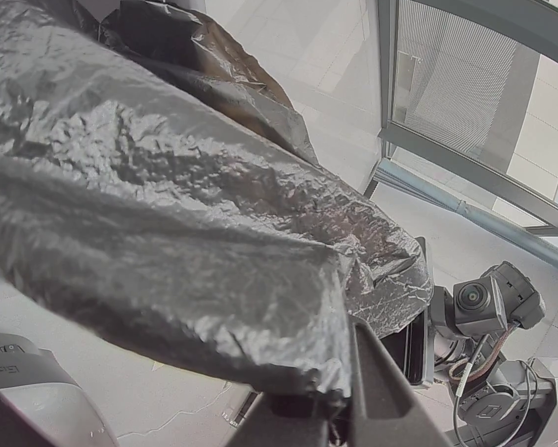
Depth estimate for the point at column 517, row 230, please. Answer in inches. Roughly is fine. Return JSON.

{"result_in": 76}

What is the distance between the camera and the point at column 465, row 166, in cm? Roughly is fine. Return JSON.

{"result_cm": 161}

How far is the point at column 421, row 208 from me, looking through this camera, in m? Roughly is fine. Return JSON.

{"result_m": 2.58}

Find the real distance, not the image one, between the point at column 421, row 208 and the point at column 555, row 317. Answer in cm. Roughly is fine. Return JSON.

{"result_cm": 221}

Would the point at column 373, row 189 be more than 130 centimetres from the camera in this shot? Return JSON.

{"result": true}

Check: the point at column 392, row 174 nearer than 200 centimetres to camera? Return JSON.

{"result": false}

